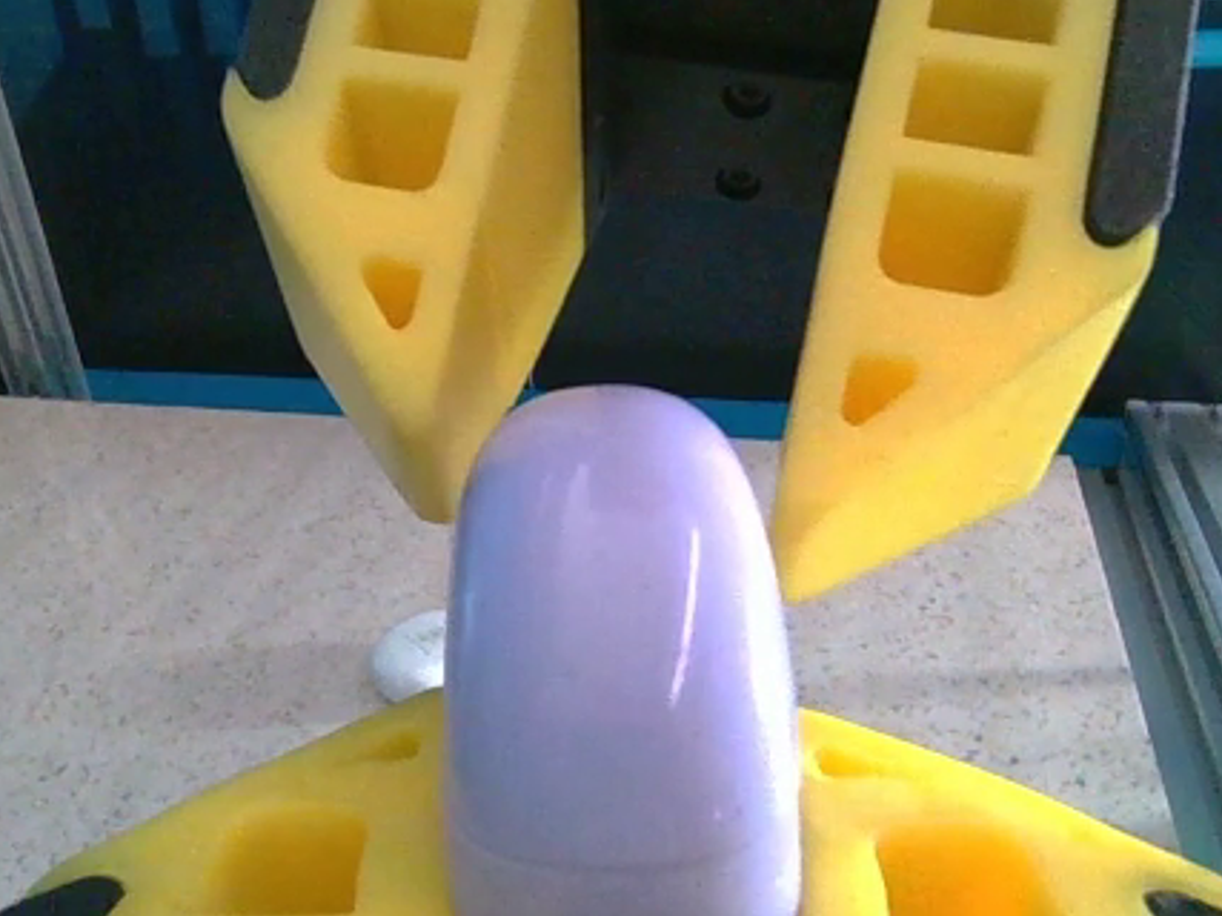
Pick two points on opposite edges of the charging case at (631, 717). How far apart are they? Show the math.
Physical span ≈ 1.9 cm
Edge pixels: (445, 717), (797, 717)
Span in pixels = 797 - 445 = 352 px
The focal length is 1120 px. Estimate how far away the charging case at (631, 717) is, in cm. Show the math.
Distance from the camera = focal length · physical span / span in pixels = 1120 · 1.9 / 352 = 6.0 cm
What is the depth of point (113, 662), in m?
0.503
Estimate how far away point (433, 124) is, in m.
0.098
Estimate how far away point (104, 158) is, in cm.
73.2
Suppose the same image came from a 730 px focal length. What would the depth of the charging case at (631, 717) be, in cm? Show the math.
Distance from the camera = focal length · physical span / span in pixels = 730 · 1.9 / 352 = 3.9 cm
